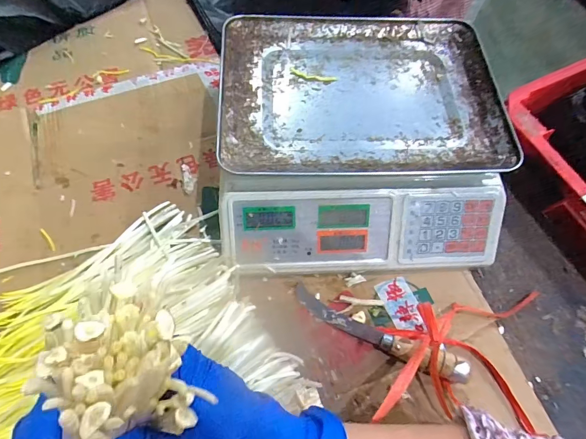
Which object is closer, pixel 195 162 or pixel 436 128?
pixel 436 128

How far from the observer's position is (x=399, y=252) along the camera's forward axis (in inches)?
16.78

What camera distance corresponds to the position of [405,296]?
0.434 meters

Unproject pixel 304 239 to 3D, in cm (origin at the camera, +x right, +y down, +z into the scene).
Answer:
(1.4, 2.3, 41.8)

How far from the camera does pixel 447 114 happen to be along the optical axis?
0.422 m

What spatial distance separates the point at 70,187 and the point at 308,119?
342mm

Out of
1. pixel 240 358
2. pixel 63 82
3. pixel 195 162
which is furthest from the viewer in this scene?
pixel 63 82

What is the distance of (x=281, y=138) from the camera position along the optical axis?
399 mm

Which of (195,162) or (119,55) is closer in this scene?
(195,162)

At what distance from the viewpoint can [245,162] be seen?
1.238 ft

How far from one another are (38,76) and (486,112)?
0.673m

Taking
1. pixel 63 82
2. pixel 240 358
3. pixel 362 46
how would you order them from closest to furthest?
1. pixel 240 358
2. pixel 362 46
3. pixel 63 82

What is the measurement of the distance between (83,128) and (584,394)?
73.4cm

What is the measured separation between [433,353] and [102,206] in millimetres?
448

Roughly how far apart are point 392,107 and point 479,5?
1600 millimetres

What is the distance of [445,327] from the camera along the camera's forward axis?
0.391 m

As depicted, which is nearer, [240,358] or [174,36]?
[240,358]

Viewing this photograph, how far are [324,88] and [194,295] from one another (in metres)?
0.286

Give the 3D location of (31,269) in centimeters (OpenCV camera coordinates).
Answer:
(-32.4, 6.2, 44.7)

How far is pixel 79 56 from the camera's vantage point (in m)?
0.605

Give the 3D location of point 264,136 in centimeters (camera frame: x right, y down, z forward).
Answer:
(-3.1, -9.2, 39.7)

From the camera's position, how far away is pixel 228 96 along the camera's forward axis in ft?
1.335

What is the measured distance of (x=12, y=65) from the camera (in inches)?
23.39
